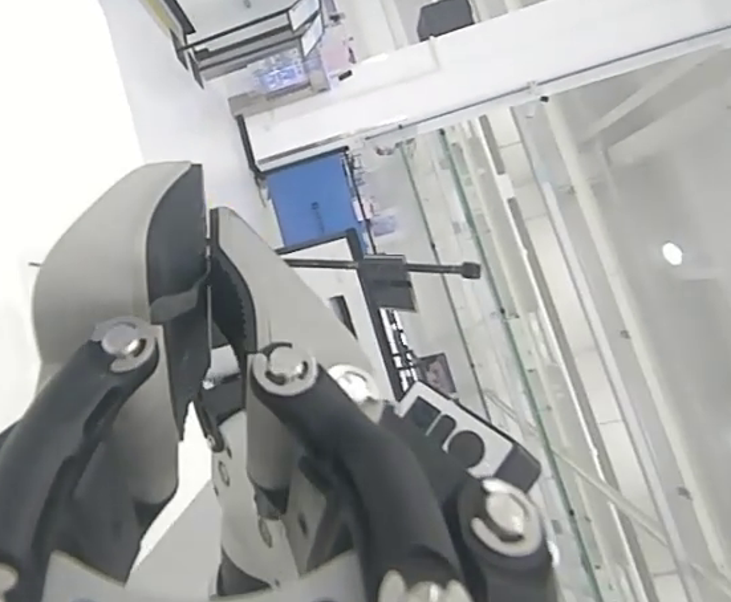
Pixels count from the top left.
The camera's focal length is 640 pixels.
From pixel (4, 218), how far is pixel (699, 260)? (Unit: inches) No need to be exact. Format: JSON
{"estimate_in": 171}
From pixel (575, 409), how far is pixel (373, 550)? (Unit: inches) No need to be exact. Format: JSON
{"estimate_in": 213}
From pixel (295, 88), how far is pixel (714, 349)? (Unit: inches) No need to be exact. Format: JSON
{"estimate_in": 114}
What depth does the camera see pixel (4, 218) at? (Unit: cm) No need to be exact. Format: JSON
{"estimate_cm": 36}
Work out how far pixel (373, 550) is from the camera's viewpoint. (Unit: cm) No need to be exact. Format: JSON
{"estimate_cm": 7}
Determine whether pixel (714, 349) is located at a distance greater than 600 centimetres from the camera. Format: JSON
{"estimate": false}
